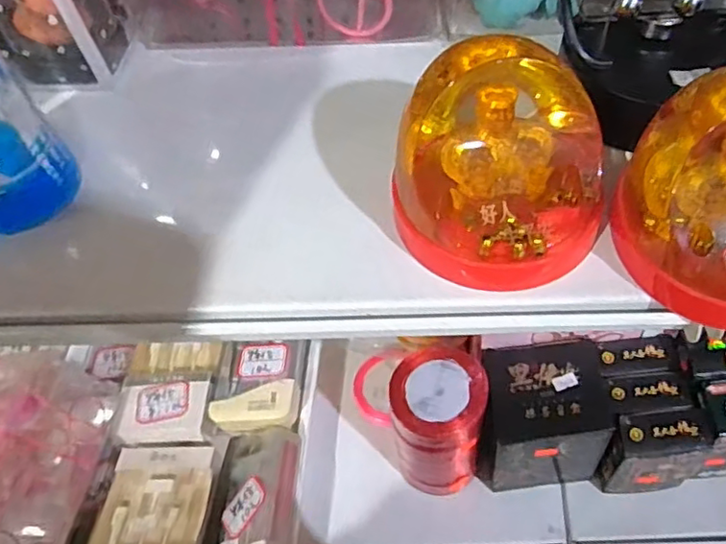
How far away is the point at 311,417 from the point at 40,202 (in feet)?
1.347

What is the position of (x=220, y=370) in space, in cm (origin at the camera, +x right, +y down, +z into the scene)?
(-13.6, 9.8, 65.2)

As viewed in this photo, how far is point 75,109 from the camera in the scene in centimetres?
36.7

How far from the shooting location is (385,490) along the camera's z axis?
61.9 centimetres

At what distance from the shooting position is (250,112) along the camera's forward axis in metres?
0.349

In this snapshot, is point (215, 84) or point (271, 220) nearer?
point (271, 220)

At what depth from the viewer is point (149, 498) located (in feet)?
1.952

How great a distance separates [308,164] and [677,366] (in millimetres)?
400

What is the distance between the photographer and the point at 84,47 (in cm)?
35.6

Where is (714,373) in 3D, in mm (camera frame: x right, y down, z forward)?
(312, 92, 500)

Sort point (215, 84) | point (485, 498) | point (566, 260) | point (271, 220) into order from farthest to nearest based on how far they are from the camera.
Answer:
point (485, 498)
point (215, 84)
point (271, 220)
point (566, 260)

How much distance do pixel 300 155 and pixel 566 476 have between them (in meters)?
0.435

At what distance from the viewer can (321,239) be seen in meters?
0.287

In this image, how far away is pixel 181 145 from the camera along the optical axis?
1.114ft

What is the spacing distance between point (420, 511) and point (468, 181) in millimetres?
439

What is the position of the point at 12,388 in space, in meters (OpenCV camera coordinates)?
(-0.290, 0.099, 0.595)

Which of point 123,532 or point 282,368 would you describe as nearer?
point 123,532

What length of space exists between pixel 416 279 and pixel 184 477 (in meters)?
0.425

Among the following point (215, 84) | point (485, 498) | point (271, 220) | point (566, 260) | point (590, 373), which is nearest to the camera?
point (566, 260)

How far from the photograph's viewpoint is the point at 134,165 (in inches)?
13.08

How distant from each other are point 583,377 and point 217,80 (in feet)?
1.218

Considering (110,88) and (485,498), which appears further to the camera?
(485,498)

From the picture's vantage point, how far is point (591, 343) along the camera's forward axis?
1.790 feet
